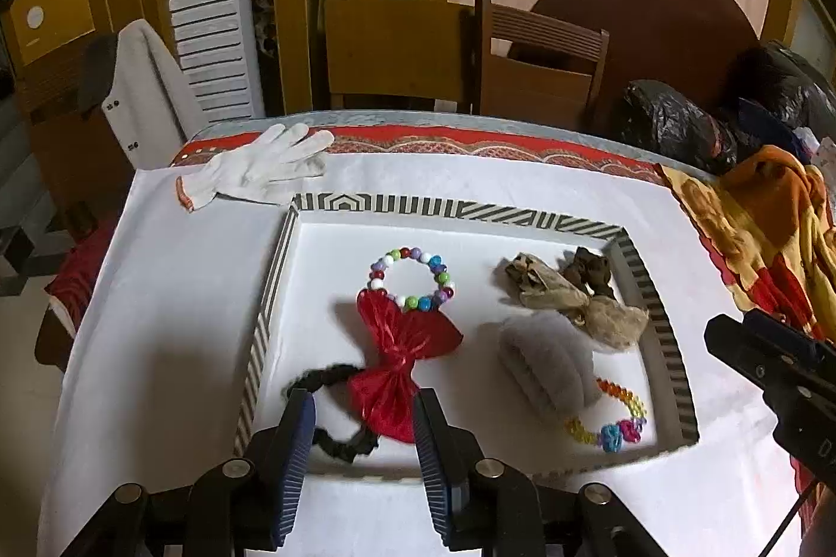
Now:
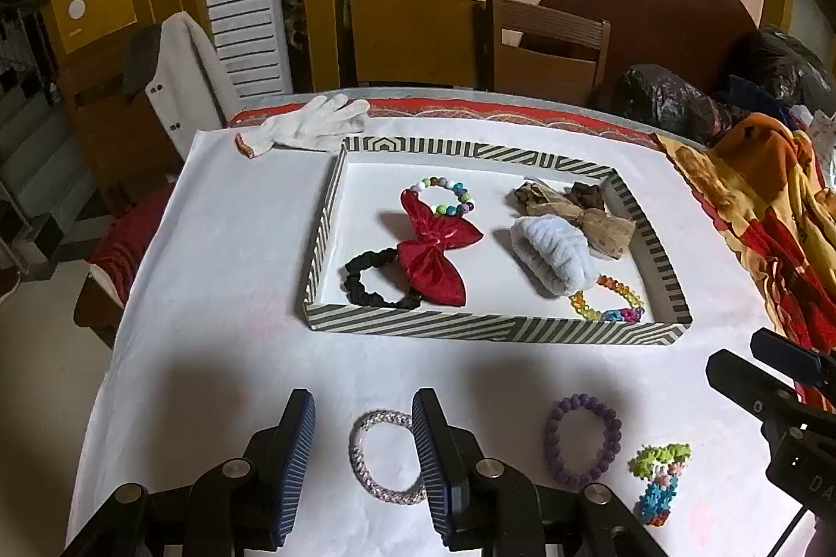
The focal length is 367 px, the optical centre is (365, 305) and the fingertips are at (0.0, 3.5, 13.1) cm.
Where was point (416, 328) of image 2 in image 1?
[372, 477]
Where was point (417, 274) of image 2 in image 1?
[374, 411]
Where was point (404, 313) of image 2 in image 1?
[357, 462]
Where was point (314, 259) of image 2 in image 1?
[248, 378]
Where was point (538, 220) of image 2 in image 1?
[533, 323]
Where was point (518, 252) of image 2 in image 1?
[505, 359]
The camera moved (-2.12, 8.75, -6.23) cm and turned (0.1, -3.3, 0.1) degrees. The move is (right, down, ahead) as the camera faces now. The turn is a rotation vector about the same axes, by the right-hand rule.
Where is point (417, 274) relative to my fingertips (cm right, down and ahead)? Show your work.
In image 1: (374, 411)
Lens distortion: small
With the camera's turn undone = (374, 411) rotated by (-0.1, 3.3, -0.1) degrees = (395, 412)
Parallax in y = 412 - 274 = 138 px
Pixels from centre = 412 - 305 = 107 px
Depth = (focal length * move down - pixels from centre * move ahead) / parallax = (367 * 8.75 - 107 * (-6.23)) / 138 = (3211.25 - (-666.61)) / 138 = 3877.86 / 138 = 28.1 cm
Right of the camera = (x - centre x) * depth / focal length = (417 - 365) * 28.1 / 367 = 4.0 cm
Down from the camera = (y - centre y) * depth / focal length = (274 - 305) * 28.1 / 367 = -2.4 cm
From the fingertips = (right, down, depth) - fingertips = (4.0, -2.4, 28.1) - (0.0, 3.5, 13.1) = (4.0, -5.9, 15.0) cm
Between the fingers? no
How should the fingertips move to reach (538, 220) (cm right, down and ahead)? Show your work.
In image 1: (533, 323)
Lens distortion: too large to triangulate
Depth: about 28.6 cm
Right of the camera: about 15.0 cm
Down from the camera: about -7.4 cm
From the fingertips = (right, down, depth) - fingertips = (15.0, -7.4, 28.6) - (0.0, 3.5, 13.1) = (15.0, -10.9, 15.5) cm
Between the fingers? no
